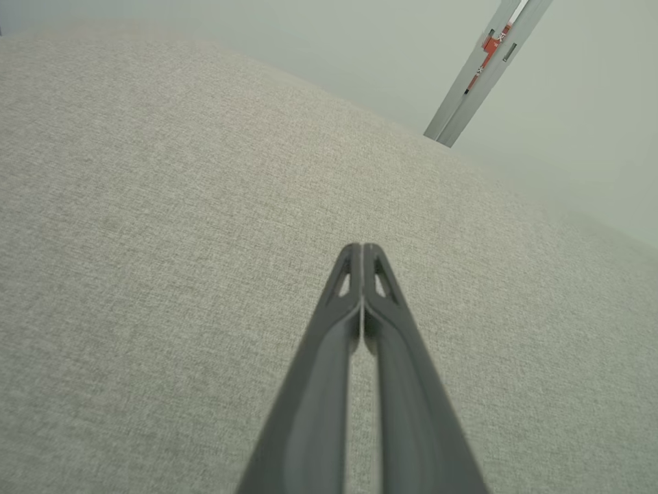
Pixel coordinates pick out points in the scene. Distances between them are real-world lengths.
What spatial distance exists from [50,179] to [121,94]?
108 millimetres

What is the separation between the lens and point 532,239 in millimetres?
326

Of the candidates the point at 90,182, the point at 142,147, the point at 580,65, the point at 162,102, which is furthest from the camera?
the point at 580,65

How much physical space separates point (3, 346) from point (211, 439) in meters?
0.092

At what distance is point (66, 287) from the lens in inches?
6.21

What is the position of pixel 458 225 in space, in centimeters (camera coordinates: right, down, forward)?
(11.7, -2.0, 29.2)

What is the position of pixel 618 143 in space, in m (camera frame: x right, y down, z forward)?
(0.650, -0.233, 0.682)

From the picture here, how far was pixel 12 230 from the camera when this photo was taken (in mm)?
165

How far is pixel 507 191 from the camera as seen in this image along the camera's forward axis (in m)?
0.398

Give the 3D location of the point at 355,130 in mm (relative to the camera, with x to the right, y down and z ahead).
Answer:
(29, -124, 350)

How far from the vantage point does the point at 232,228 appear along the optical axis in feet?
0.676

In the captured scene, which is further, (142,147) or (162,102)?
(162,102)

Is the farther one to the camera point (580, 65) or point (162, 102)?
point (580, 65)

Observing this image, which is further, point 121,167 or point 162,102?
point 162,102

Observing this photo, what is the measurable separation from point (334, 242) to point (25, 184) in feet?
0.576

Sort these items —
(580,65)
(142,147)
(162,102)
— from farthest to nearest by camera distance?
1. (580,65)
2. (162,102)
3. (142,147)

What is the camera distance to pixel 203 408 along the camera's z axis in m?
0.148

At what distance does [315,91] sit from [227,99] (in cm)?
12.9

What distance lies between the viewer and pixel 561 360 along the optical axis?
22.8 centimetres

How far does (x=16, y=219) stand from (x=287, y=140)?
0.188 meters

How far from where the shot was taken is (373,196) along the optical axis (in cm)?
27.6

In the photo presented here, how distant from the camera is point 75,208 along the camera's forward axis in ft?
0.599

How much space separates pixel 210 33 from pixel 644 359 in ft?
2.772
